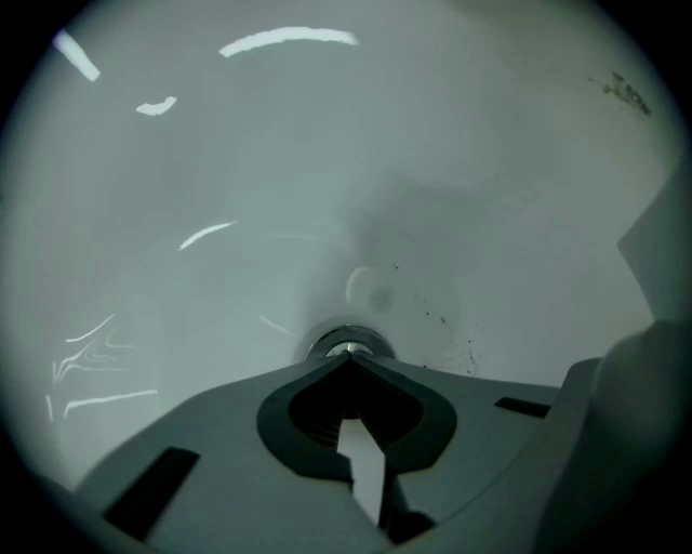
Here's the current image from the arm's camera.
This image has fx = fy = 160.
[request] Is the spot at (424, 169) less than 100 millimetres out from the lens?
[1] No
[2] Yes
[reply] [1]
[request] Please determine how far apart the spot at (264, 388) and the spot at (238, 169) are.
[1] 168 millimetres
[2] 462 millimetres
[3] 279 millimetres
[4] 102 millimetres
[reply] [3]
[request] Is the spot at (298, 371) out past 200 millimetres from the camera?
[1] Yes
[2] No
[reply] [2]
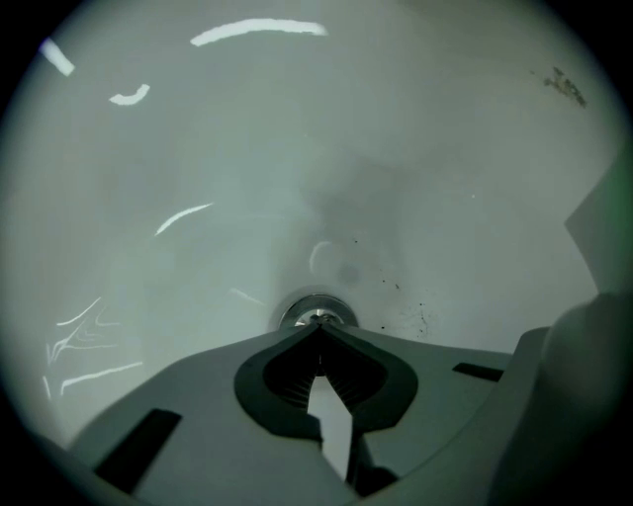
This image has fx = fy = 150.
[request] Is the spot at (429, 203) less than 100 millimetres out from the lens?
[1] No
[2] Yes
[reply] [1]
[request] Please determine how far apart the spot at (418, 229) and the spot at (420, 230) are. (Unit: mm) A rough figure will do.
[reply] 5 millimetres
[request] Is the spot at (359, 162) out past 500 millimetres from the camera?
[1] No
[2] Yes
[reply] [1]
